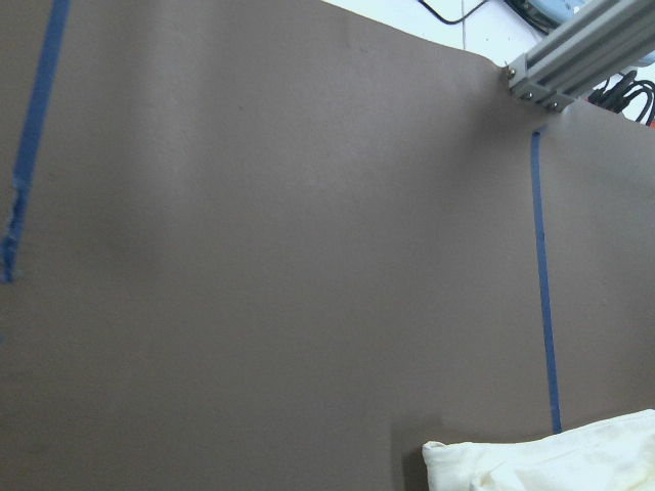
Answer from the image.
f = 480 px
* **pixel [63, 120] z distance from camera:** 29.2 centimetres.
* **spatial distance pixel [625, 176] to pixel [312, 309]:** 38.8 centimetres.
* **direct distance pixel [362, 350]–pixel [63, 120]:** 24.3 centimetres.
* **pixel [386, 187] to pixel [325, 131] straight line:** 6.4 centimetres.
